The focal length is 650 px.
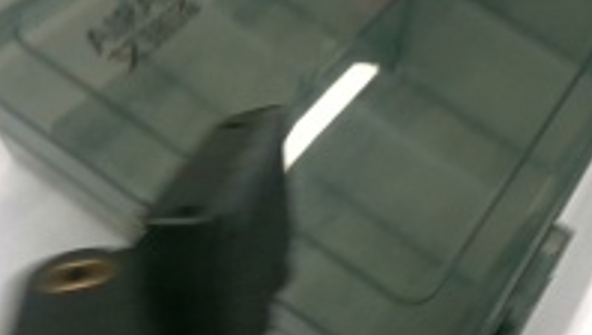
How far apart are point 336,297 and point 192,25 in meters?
0.079

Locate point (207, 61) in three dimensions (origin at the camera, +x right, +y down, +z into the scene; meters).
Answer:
(-0.022, -0.027, 0.173)

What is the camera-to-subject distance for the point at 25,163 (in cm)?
18.9

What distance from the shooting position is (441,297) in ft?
0.572

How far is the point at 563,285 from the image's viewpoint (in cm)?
17.7

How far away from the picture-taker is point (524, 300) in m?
0.141

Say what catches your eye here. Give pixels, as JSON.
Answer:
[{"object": "box", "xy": [231, 19]}]

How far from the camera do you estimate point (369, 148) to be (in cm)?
19.7

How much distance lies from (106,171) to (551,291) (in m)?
0.121

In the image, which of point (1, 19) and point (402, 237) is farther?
point (402, 237)

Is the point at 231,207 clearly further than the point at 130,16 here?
No

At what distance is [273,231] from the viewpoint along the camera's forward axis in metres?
0.095

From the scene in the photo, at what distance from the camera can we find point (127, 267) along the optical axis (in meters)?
0.078

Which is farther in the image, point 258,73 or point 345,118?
point 345,118

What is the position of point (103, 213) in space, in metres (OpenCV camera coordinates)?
(-0.048, 0.012, 0.178)

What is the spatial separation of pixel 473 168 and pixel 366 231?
0.041 m

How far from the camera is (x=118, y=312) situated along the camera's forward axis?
2.78 inches

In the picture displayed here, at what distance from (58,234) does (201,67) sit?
0.057 metres
